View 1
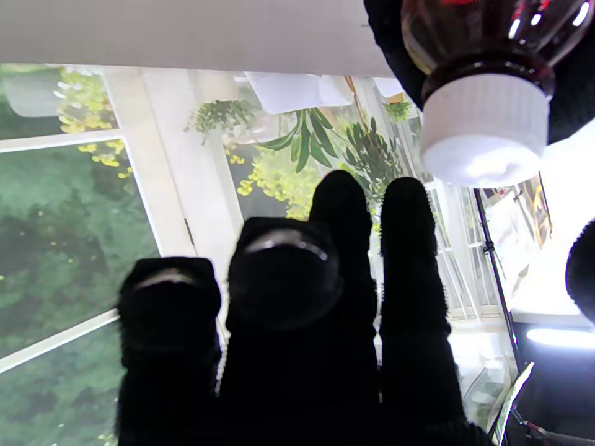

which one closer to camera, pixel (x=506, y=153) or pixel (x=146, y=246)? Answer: pixel (x=506, y=153)
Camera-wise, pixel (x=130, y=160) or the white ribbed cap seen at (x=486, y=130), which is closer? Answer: the white ribbed cap seen at (x=486, y=130)
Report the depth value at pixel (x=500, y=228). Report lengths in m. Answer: 2.040 metres
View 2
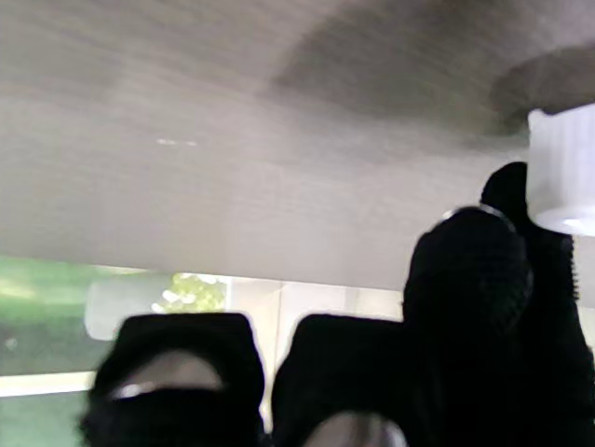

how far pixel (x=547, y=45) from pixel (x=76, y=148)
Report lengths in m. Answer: 0.102 metres
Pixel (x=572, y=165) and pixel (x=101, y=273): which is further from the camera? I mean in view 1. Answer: pixel (x=572, y=165)
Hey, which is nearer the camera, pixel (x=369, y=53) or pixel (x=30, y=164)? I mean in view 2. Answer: pixel (x=369, y=53)
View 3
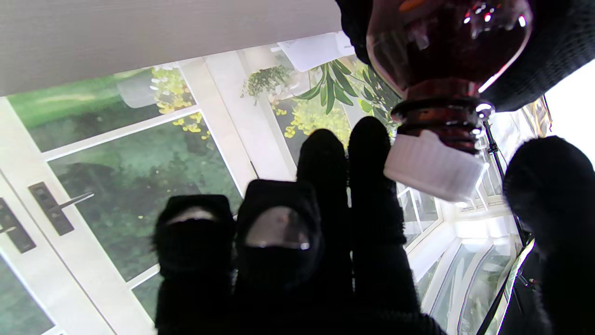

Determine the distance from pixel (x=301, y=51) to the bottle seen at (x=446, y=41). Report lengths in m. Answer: 0.543 metres
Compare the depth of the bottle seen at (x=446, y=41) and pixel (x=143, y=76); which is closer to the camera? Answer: the bottle seen at (x=446, y=41)
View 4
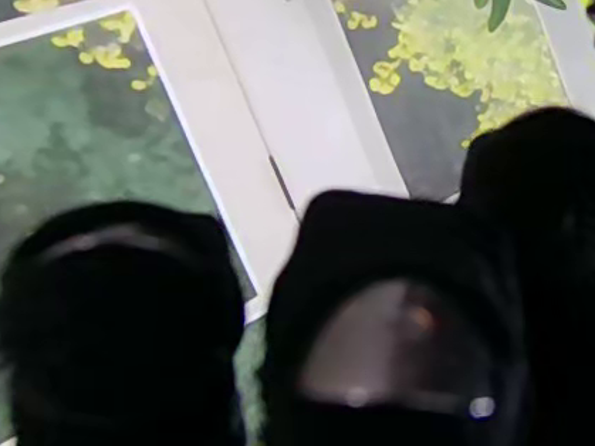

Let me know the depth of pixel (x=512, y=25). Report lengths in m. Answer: 0.637 metres
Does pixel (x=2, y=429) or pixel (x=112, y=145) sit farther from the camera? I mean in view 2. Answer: pixel (x=2, y=429)
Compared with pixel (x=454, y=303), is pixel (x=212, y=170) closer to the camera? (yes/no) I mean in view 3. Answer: yes
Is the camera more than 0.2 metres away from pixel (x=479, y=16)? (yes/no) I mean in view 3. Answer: no
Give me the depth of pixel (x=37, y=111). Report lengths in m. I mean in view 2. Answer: 0.107 metres
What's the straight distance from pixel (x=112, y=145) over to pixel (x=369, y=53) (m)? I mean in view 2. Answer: 0.070 metres
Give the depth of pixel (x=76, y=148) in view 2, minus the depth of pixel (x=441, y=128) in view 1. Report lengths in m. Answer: 0.042 metres
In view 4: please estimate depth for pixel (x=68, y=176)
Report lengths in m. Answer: 0.479 metres
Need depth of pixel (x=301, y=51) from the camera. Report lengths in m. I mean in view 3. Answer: 0.573 metres
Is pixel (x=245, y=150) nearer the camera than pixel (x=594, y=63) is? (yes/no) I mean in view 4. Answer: yes
